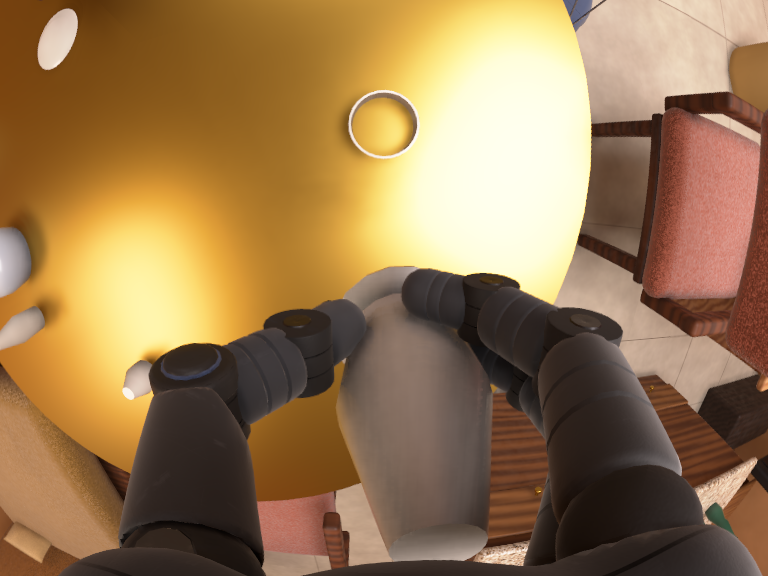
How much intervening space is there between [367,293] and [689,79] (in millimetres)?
1912

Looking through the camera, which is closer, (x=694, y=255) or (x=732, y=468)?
(x=694, y=255)

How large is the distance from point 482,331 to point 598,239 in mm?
1350

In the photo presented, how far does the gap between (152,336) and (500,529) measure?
1.017 metres

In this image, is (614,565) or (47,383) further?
(47,383)

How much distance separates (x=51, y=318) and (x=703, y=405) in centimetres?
315.9

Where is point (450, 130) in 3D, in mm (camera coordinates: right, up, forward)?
(90, 214, 455)

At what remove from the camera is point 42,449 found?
1012mm

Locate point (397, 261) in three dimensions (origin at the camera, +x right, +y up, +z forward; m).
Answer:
(0.019, 0.038, 0.518)

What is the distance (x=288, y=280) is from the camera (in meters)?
0.522

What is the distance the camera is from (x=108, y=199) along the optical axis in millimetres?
462

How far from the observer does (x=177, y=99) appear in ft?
1.376

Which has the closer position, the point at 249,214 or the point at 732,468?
the point at 249,214

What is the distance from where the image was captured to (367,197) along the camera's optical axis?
19.08 inches

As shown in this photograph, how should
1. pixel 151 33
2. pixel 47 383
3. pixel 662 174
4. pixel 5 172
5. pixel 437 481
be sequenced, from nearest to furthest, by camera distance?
pixel 437 481
pixel 151 33
pixel 5 172
pixel 47 383
pixel 662 174

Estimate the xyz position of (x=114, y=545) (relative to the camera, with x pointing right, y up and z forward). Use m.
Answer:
(-1.541, -1.472, 1.287)

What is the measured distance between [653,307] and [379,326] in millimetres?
1065

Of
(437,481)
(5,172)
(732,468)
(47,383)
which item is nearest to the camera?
(437,481)

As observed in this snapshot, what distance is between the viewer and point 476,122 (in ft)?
1.482

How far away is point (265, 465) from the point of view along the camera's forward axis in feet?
2.155

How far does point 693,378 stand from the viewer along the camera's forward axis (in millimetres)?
1621

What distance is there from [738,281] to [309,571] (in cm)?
308.4

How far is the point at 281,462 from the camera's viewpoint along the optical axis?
0.654m
